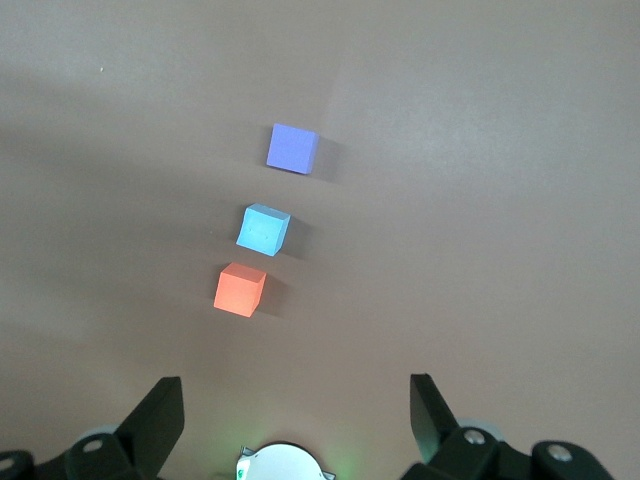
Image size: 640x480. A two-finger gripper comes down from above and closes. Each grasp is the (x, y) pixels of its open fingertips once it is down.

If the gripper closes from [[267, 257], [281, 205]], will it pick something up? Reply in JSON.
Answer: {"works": true}

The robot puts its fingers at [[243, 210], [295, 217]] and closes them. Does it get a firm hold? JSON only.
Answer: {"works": true}

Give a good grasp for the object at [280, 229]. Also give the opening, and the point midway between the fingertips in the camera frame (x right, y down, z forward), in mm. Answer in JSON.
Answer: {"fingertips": [[241, 221], [290, 236]], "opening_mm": 82, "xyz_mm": [-90, -20, 617]}

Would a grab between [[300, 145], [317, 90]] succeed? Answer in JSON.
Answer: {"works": false, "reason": "finger_hits_object"}

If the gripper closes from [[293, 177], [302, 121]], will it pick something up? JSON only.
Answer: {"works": true}

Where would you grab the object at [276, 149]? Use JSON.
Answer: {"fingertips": [[268, 143], [321, 156]]}

